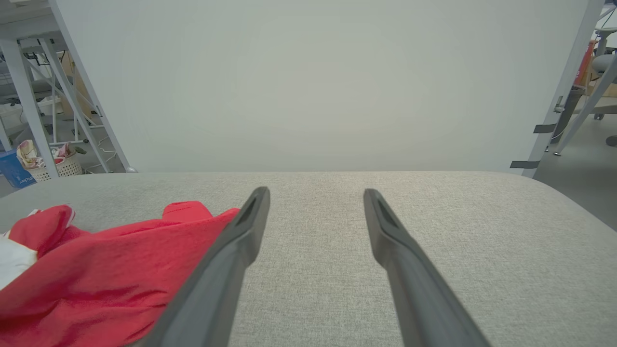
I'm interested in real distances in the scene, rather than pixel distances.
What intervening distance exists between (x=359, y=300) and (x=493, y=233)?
0.19m

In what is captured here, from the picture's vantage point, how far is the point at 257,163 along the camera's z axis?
69.2 centimetres

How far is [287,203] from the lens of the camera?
34.6cm

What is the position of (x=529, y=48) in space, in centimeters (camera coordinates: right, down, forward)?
(43.9, -24.6, 44.6)

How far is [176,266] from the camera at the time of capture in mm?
208

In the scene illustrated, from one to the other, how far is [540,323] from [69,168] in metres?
1.80

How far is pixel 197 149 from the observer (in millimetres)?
707

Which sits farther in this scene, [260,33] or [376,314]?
[260,33]

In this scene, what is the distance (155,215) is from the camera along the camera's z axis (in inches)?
13.14

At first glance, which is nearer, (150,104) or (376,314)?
(376,314)

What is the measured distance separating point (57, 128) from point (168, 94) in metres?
2.33

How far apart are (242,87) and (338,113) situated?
24.5 centimetres

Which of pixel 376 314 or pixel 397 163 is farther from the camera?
pixel 397 163

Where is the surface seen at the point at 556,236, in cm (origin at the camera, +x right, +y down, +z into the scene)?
(28.9, 7.5, 26.2)

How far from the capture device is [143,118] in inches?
26.97

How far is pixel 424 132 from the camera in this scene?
1.856ft

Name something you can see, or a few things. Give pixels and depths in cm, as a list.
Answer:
- red garment (96, 270): 19.2 cm
- basket (63, 164): 118.9 cm
- pale wall (308, 86): 55.8 cm

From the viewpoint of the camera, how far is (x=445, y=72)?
494mm
